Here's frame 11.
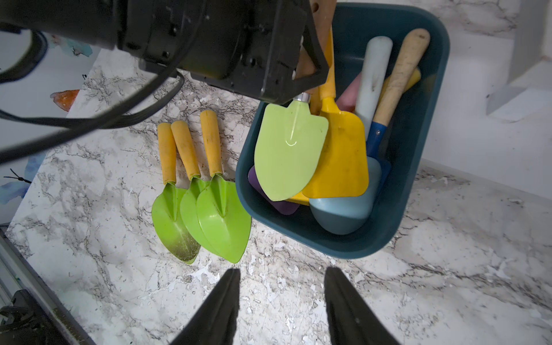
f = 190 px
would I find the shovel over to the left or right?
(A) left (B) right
(A) left
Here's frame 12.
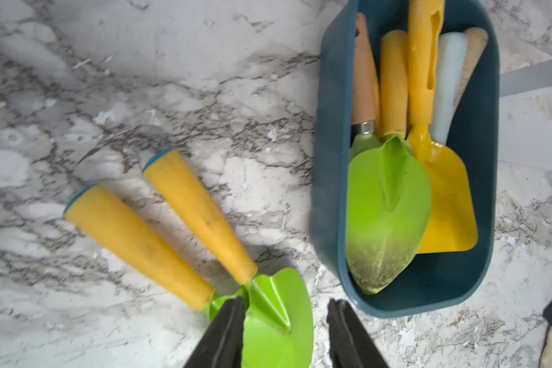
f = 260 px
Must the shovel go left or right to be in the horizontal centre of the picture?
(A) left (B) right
(A) left
